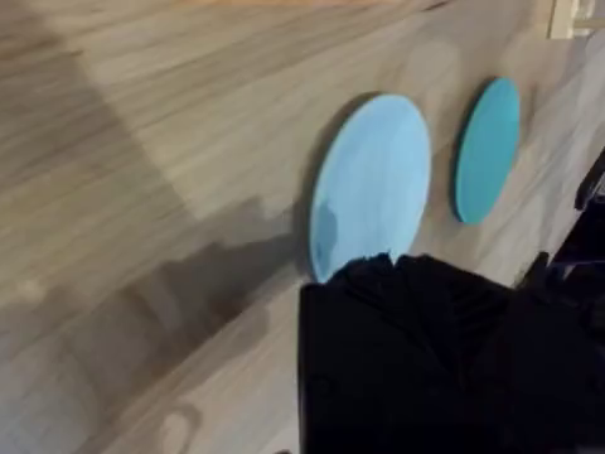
Range to pixel (3, 148)? No need to be exact. Tell me briefly.
0.12 metres.
Distance from pixel (110, 430) to pixel (513, 77)? No need to be exact. Tell me briefly.
Best guess: 0.39 metres.
Say the depth of pixel (110, 430). No need to be exact. Tell me briefly.
0.16 metres, roughly.
At what distance from the camera does pixel (419, 173) appear? No need to be exact. Tell me briefly.
Its depth is about 0.28 metres.
Pixel (318, 189) and pixel (509, 140): which one is nearer to the camera? Tell me briefly.
Pixel (318, 189) is in front.
Say which is more distant from the camera: pixel (513, 77) or pixel (527, 255). Tell me briefly.
The more distant is pixel (527, 255).
